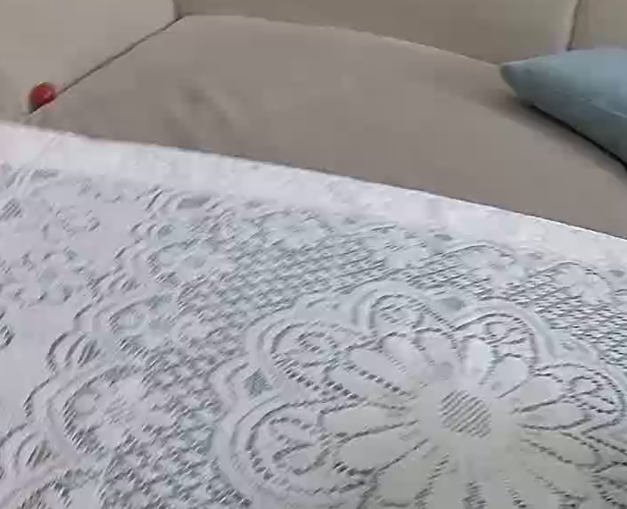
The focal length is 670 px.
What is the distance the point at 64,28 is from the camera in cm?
84.4

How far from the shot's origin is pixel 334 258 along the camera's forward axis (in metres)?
0.463

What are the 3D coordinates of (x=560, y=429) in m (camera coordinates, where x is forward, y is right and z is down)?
(0.337, 0.134, 0.095)

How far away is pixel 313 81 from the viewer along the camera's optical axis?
0.795 m

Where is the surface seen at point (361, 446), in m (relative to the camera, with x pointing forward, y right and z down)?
(0.310, 0.022, 0.092)

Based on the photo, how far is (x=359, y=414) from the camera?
33.1 cm

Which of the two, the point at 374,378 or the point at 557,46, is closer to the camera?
the point at 374,378

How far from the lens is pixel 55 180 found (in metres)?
0.514

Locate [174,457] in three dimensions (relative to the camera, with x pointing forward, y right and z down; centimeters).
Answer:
(29.1, -6.6, 8.9)

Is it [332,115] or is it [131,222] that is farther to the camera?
[332,115]

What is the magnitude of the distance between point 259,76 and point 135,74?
0.152m

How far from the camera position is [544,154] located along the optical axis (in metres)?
0.726

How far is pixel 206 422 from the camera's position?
0.313m

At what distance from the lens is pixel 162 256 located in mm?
435

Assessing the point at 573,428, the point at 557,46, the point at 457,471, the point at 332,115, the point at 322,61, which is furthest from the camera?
the point at 557,46

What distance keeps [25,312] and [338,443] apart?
20.1 centimetres

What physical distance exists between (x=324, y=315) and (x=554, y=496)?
17.5cm

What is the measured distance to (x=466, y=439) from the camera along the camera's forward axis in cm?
32.1

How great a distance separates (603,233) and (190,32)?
68.0 cm

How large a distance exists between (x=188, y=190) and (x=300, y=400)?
0.805 ft

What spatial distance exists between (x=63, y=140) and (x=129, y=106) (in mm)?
123

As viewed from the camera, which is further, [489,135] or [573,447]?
[489,135]

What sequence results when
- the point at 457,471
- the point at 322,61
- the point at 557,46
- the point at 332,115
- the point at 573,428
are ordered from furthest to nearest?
the point at 557,46 → the point at 322,61 → the point at 332,115 → the point at 573,428 → the point at 457,471
